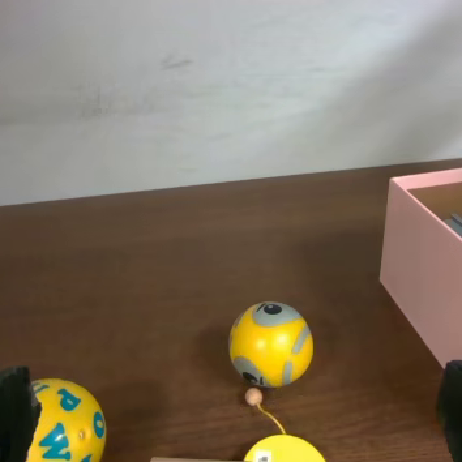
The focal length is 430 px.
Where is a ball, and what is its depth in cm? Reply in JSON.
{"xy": [270, 338], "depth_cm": 27.0}
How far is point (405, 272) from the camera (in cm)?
34.1
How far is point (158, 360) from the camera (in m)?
0.332
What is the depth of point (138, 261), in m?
0.460
